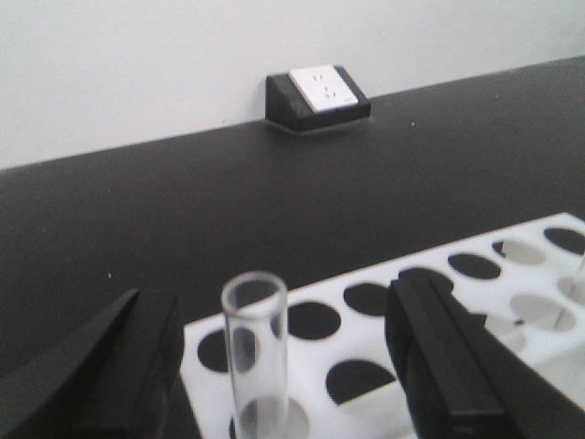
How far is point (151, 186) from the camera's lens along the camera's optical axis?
0.501 m

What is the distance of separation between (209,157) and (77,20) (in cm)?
21.5

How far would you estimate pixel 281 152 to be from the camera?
1.950ft

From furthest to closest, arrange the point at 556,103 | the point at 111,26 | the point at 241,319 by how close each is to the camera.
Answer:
the point at 556,103
the point at 111,26
the point at 241,319

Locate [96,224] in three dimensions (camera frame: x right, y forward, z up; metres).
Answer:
(-0.176, 0.426, -0.022)

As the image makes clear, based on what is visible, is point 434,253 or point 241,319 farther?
point 434,253

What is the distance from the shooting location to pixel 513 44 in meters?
1.034

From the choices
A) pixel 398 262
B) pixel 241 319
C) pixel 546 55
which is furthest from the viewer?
pixel 546 55

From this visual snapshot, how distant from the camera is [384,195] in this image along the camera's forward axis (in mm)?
487

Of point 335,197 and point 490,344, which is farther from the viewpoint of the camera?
point 335,197

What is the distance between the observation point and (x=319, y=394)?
0.476ft

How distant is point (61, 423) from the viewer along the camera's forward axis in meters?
0.070

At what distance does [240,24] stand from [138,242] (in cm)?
37.6

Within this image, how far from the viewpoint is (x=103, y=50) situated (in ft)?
1.793

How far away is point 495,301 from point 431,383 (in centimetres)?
11.9

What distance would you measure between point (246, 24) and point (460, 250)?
0.521 m

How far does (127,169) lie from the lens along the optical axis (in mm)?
539

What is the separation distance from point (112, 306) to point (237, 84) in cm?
60.0

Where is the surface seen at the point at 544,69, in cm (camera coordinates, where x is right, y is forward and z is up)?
(61.6, 107.7, 31.4)

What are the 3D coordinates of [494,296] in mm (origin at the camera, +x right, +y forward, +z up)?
(86, 187, -39)

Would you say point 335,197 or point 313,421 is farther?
point 335,197

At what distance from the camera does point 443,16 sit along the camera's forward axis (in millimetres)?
864

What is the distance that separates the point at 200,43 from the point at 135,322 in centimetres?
57.3
